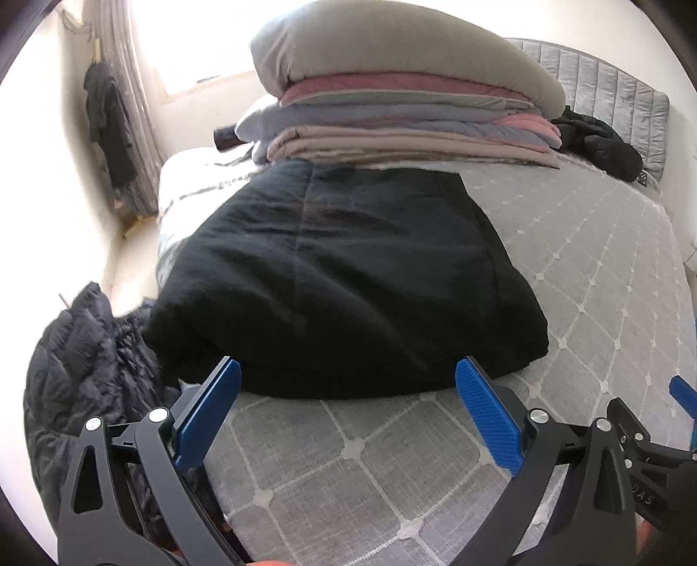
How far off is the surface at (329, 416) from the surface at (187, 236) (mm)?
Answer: 368 millimeters
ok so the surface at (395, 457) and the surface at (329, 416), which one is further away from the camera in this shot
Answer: the surface at (329, 416)
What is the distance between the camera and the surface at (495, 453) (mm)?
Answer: 68 millimeters
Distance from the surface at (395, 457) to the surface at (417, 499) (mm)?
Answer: 35 millimeters
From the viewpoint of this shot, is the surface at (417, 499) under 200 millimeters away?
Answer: yep
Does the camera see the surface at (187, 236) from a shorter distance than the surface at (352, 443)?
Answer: nope
